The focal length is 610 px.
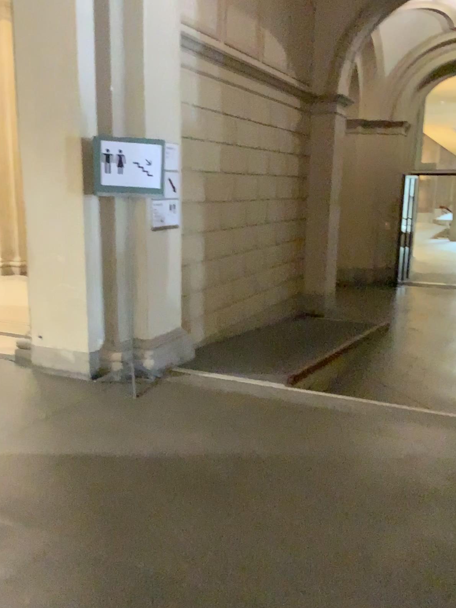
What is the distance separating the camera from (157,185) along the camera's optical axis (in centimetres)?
441

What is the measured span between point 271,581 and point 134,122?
3.41 metres

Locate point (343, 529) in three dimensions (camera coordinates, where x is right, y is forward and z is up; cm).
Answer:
(52, 271, -101)

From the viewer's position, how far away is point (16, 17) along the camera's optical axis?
14.6ft

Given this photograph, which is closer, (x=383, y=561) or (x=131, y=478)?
(x=383, y=561)

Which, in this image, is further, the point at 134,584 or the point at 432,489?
the point at 432,489

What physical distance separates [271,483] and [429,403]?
178cm

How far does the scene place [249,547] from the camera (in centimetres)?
256

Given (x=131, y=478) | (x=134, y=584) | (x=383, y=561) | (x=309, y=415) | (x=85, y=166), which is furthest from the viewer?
(x=85, y=166)

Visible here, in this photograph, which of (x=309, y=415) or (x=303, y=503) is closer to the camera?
(x=303, y=503)

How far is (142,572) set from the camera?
2372 millimetres

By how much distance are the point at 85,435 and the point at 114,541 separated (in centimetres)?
119

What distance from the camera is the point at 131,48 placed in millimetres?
4467

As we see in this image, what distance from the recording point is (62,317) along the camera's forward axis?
475cm

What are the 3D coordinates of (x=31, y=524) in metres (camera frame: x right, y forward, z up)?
(-0.88, 2.69, -0.99)

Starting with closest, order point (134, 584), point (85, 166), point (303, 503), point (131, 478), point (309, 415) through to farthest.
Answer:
point (134, 584)
point (303, 503)
point (131, 478)
point (309, 415)
point (85, 166)

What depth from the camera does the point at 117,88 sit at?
4.48 m

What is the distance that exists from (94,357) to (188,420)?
1.17 meters

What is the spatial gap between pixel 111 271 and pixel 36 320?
75 centimetres

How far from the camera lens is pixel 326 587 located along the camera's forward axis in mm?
2318

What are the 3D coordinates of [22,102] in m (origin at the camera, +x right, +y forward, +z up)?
(-1.52, 4.52, 1.49)

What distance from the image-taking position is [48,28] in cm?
436

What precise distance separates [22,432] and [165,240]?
1.88 m
